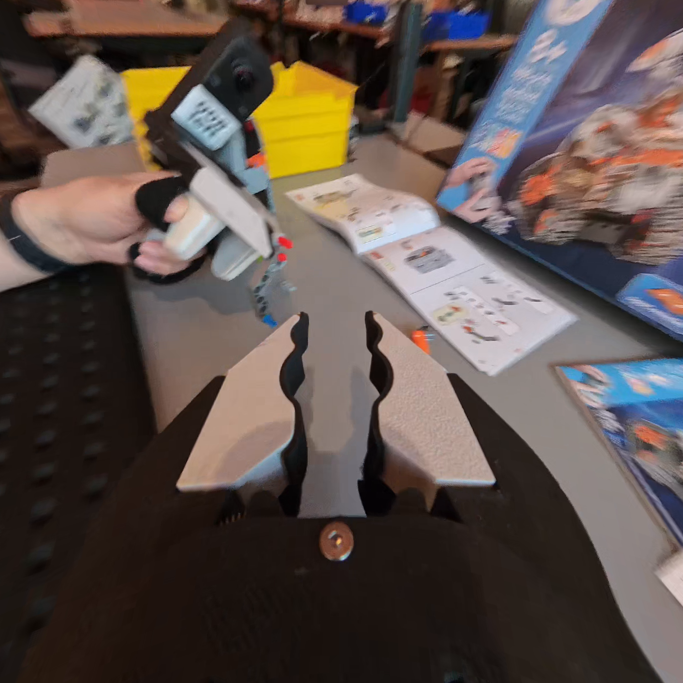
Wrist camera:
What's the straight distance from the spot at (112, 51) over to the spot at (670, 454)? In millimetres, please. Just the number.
1862
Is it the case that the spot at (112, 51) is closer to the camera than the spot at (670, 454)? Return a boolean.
False
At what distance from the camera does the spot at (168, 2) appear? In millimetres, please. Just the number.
1625
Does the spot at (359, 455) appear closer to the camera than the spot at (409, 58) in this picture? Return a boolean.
True
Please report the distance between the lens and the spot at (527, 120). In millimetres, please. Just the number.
285
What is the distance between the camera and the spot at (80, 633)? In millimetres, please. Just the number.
43
